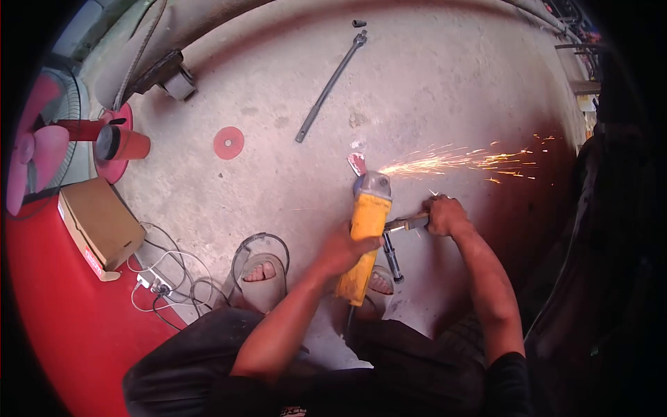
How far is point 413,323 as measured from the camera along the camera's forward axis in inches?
25.25

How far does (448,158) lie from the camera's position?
523 mm

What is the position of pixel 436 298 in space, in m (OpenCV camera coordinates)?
(0.371, 0.285, 0.639)

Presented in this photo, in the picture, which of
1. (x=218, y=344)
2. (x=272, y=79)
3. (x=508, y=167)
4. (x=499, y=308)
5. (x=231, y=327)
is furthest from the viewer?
(x=508, y=167)

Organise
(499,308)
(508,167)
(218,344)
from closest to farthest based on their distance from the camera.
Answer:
(499,308) < (218,344) < (508,167)

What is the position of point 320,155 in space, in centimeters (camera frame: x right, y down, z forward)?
(-2.4, -14.6, 48.8)

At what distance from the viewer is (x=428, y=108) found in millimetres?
498

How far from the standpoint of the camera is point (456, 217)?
0.420 metres

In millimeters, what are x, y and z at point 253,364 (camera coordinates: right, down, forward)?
(-124, 237, 265)

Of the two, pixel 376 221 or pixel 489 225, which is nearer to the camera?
pixel 376 221

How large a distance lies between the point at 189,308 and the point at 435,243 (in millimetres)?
812

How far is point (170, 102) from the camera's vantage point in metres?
0.389

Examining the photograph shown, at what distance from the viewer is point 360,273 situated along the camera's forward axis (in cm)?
37.0

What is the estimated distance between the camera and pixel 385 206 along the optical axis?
38.7 cm

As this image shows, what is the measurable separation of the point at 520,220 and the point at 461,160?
1.330 feet

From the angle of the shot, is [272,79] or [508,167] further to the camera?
[508,167]

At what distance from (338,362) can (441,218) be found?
2.007ft

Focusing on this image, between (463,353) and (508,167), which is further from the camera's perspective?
(508,167)

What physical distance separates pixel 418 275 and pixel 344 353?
378 millimetres

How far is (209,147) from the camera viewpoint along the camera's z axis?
440 mm

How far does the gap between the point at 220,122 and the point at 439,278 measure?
78.9cm

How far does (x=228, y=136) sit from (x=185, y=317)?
1.897 feet

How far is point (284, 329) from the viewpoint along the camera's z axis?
305 mm
